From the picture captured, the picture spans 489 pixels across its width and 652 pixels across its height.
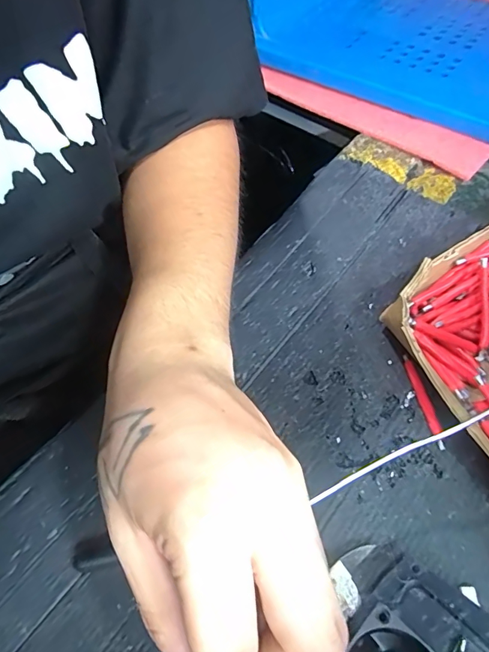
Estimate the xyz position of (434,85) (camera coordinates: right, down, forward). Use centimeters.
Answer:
(16.5, -20.9, 38.4)

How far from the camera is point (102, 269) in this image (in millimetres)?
333

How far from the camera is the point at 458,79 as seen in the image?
0.386 meters

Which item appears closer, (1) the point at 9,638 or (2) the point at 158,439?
(2) the point at 158,439

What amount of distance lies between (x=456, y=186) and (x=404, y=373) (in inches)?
6.80

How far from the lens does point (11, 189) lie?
23.1 centimetres

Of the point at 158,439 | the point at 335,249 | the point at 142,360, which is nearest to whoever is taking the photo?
the point at 158,439

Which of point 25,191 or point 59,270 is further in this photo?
point 59,270

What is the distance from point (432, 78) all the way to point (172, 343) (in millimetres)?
357

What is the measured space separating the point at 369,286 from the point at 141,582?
0.224 m

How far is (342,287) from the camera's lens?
0.983 feet

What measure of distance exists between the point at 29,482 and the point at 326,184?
290 mm

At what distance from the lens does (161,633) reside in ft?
0.486

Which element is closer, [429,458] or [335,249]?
[429,458]

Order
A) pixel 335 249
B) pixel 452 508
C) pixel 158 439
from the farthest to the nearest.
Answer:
1. pixel 335 249
2. pixel 452 508
3. pixel 158 439

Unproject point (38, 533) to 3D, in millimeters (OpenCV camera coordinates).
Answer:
(-108, 109, 225)

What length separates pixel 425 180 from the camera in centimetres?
34.7

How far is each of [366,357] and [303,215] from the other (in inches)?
4.86

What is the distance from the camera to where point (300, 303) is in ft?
0.957

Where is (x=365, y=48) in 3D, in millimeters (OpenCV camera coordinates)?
(115, -263, 420)

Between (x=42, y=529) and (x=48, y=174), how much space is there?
0.632 feet

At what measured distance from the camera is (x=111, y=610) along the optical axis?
206mm

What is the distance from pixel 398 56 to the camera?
408 mm
